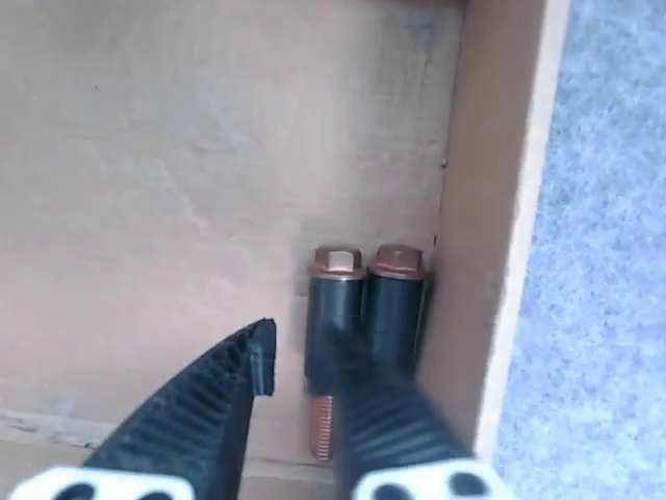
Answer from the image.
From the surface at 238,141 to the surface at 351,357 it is 9.9 centimeters.
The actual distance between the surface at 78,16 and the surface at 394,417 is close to 18.0 centimeters.
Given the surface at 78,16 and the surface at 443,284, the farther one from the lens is the surface at 78,16.
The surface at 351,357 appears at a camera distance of 11.1 centimeters.
